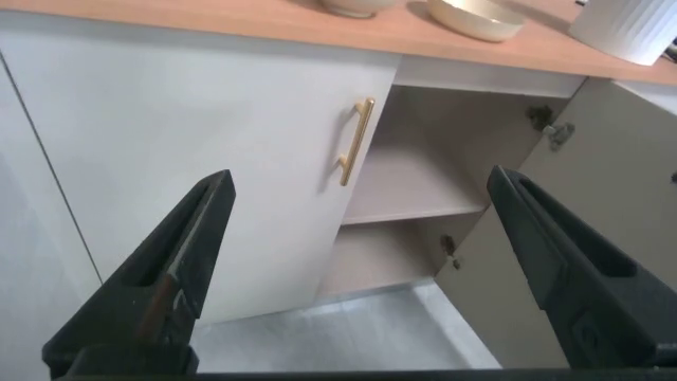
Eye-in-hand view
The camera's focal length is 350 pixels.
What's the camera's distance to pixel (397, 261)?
1.00 m
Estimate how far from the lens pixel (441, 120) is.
0.92 m
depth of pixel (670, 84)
0.57 m
